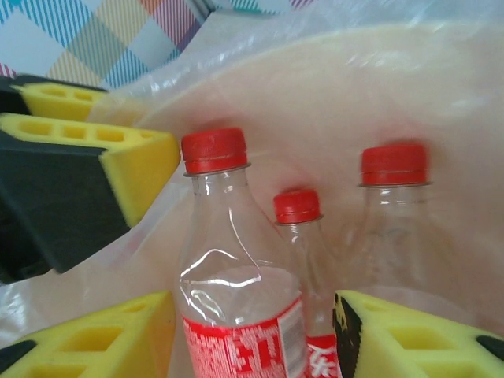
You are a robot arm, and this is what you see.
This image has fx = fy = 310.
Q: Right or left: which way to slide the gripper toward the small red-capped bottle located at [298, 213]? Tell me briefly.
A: Should be right.
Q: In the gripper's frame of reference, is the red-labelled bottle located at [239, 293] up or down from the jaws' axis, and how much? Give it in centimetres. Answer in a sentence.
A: In the gripper frame, the vertical correction needed to align with the red-labelled bottle located at [239, 293] is 2.4 cm down.
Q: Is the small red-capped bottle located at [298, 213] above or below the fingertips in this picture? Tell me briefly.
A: In the picture, the small red-capped bottle located at [298, 213] is above the fingertips.
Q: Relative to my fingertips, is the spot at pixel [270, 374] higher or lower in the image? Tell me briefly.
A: In the image, the spot at pixel [270, 374] appears lower than the fingertips.
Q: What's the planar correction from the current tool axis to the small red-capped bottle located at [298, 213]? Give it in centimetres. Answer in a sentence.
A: The alignment correction needed for the small red-capped bottle located at [298, 213] in the gripper's frame is 2.8 cm right and 2.3 cm down.
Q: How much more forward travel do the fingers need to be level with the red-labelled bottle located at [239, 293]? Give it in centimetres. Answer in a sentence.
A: The red-labelled bottle located at [239, 293] is 3.0 cm ahead.
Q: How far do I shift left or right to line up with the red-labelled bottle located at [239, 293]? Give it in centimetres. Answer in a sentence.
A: My estimate is 0.6 cm left.
